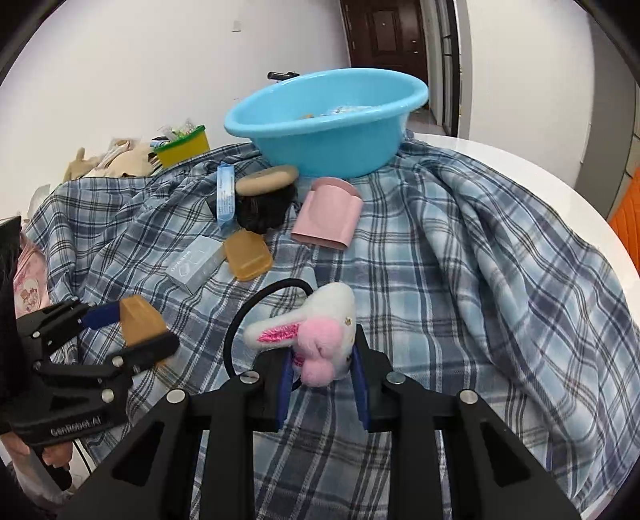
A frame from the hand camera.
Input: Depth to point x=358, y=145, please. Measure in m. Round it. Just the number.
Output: 0.25
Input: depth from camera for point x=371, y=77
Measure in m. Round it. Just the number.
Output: 0.33
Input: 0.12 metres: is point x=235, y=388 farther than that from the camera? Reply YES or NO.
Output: NO
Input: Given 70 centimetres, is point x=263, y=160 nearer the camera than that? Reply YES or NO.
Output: YES
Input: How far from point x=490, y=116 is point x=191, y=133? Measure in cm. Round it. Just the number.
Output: 146
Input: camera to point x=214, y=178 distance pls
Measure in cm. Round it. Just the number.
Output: 32
